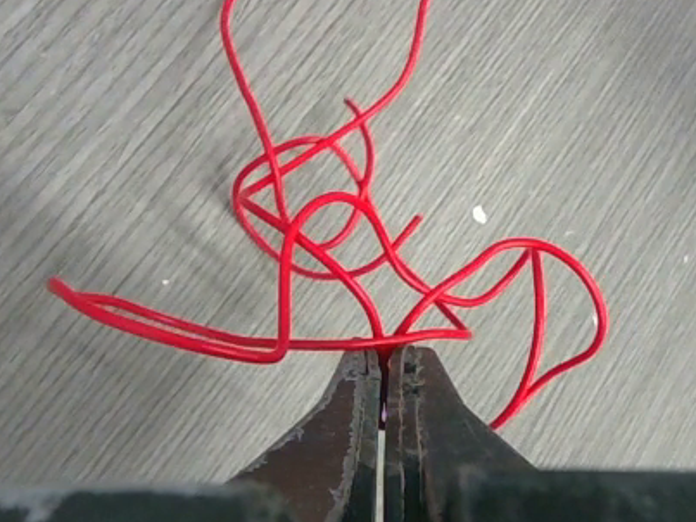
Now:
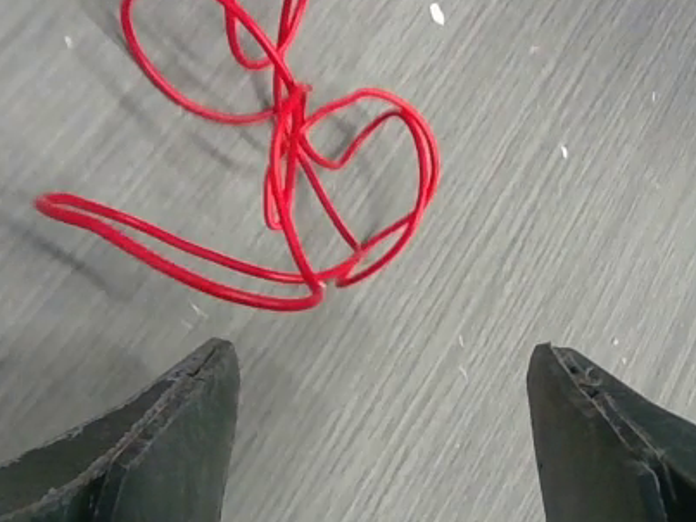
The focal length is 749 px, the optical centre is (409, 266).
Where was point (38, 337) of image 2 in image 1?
hidden
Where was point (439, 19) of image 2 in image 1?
[481, 219]
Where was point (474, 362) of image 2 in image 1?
hidden
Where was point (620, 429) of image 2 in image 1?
on the gripper
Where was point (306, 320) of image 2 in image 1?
hidden
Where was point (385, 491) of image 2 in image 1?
out of view
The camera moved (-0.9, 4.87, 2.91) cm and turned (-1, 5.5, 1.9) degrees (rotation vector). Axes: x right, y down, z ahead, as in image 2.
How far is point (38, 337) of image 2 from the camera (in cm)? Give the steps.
Match in image 1: hidden, so can't triangulate
Depth ~ 15.1 cm
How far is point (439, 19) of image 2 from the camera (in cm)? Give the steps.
Match in image 1: (481, 219)
Lens distortion: small
Without the rotation = (481, 219) rotated by (1, -5.5, -1.9) degrees = (407, 205)
Parallax in y = 205 - 19 = 186 px
Pixels from centre = 205 - 266 = -61 px
Depth = (focal length * move down - pixels from centre * move ahead) / parallax = (749 * 4.87 - (-61) * 2.91) / 186 = (3647.63 - (-177.51)) / 186 = 3825.14 / 186 = 20.6 cm
